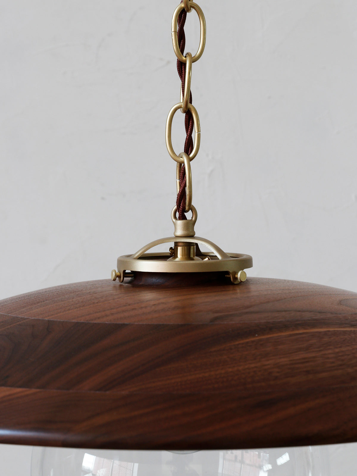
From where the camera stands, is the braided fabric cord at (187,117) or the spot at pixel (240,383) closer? The spot at pixel (240,383)
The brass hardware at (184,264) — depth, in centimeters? 55.0 cm
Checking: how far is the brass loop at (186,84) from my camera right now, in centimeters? 56.9 cm
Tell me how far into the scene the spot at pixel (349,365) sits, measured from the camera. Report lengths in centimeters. 44.3 cm
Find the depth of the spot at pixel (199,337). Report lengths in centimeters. 44.6 cm
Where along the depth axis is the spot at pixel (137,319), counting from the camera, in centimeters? 46.8 cm
